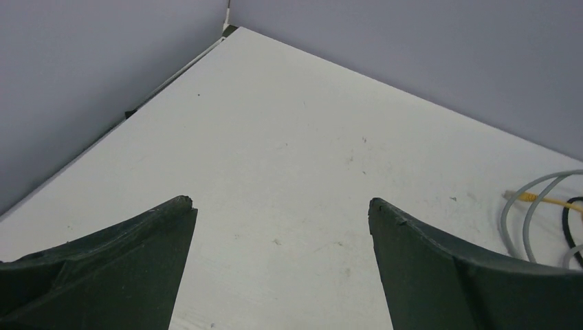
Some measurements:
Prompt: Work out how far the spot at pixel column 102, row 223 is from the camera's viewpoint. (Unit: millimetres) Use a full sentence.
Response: In camera coordinates, the spot at pixel column 102, row 223 has a depth of 269 mm.

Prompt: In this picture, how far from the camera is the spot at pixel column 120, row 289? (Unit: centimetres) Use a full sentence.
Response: Seen from the camera, the spot at pixel column 120, row 289 lies at a depth of 8.6 cm.

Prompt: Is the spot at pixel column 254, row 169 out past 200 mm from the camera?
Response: Yep

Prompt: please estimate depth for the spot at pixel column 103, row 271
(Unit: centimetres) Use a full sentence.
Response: Along the camera's viewing axis, the spot at pixel column 103, row 271 is 7.8 cm out.

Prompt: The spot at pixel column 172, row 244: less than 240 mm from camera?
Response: Yep

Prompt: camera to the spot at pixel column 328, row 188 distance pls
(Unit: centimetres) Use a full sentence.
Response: The range from the camera to the spot at pixel column 328, row 188 is 37.5 cm.

